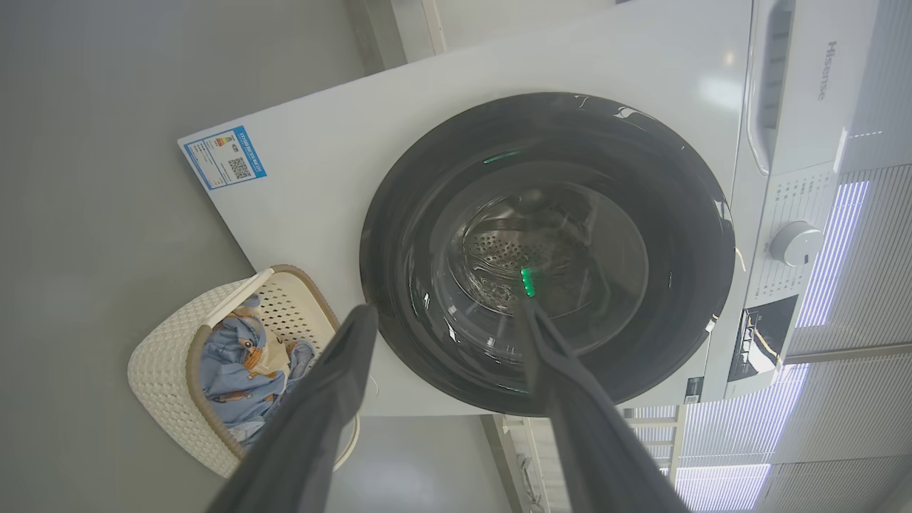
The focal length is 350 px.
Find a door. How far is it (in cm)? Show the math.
Pixel: (400, 234)
Opposite edges: (361, 282), (731, 222)
Apparent size = √((731 - 361)² + (282 - 222)²) = 375 px
Real size ≈ 44.9 cm
Distance = focal length · real size / apparent size = 350 · 44.9 / 375 = 41.9 cm
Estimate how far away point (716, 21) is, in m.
0.31
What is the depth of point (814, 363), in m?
1.43
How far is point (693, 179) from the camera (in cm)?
35.9
